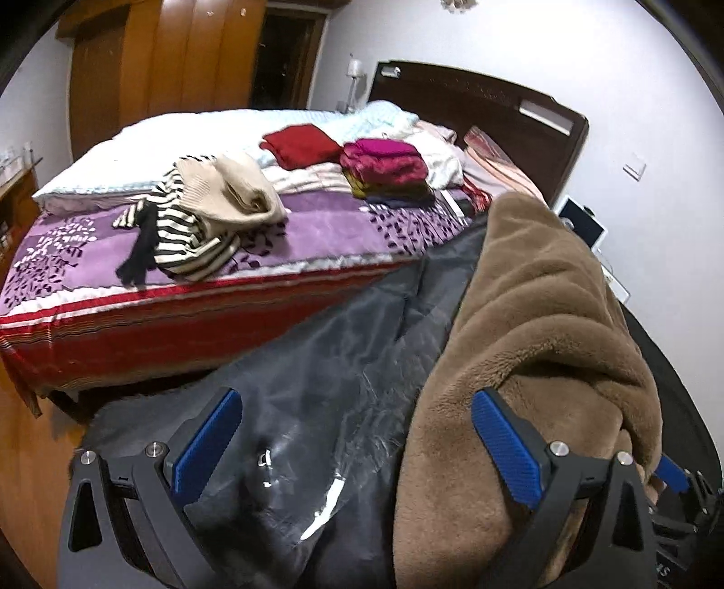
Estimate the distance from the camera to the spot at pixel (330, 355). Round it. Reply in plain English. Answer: The depth at the spot at pixel (330, 355) is 16 centimetres.
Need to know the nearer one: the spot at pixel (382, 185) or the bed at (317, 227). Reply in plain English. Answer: Of the bed at (317, 227) and the spot at pixel (382, 185), the one nearer the lens is the bed at (317, 227).
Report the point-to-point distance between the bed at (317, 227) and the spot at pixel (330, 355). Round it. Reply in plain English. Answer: The bed at (317, 227) and the spot at pixel (330, 355) are 58 centimetres apart.
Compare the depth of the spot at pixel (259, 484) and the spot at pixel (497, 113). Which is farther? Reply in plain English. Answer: In this photo, of the spot at pixel (259, 484) and the spot at pixel (497, 113), the more distant one is the spot at pixel (497, 113).
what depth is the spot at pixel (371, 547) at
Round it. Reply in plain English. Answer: The camera is separated from the spot at pixel (371, 547) by 10 centimetres.
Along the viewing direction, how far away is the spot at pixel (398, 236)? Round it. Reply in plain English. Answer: Measured from the camera, the spot at pixel (398, 236) is 74 centimetres away.
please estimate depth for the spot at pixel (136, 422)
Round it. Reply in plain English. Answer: The distance from the camera to the spot at pixel (136, 422) is 11 centimetres.
